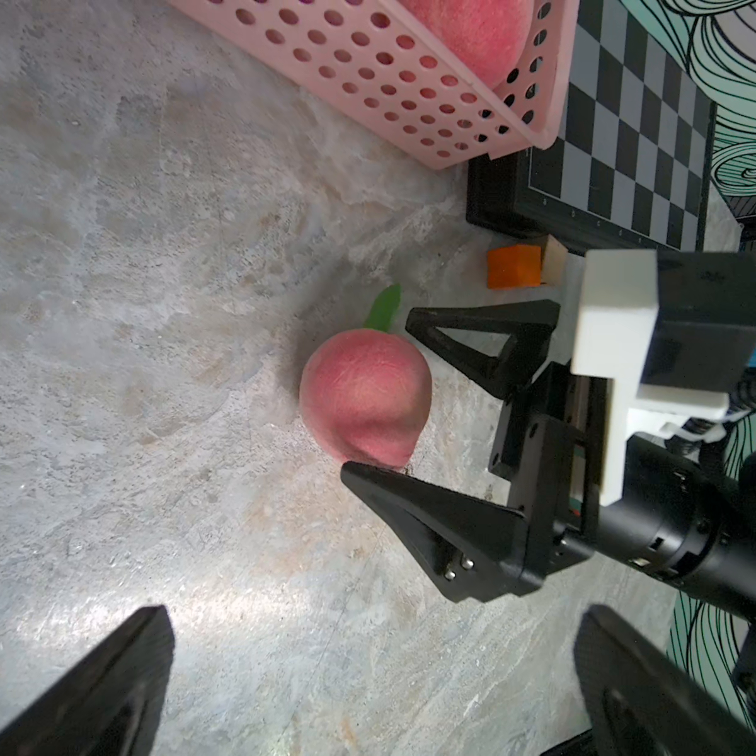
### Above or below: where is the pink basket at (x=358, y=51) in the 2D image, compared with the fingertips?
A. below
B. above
B

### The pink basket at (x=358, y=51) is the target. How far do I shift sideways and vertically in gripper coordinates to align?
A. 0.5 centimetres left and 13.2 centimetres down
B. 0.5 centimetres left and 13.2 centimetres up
B

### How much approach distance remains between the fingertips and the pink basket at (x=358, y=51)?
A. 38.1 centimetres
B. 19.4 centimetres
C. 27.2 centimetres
B

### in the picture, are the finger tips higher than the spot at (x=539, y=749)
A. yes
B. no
A

